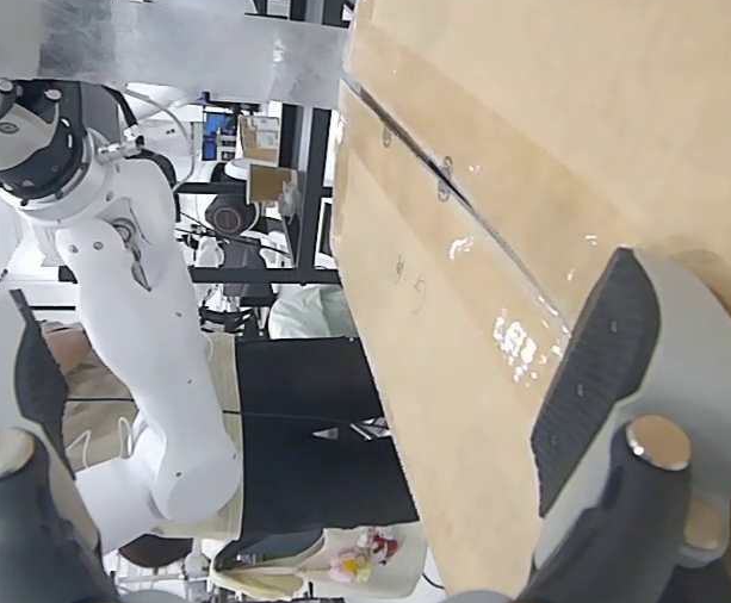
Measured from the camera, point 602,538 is 7.3 cm away.
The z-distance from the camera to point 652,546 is 7.2 cm.
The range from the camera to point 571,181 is 13.3 cm.
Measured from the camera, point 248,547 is 119.3 cm away.
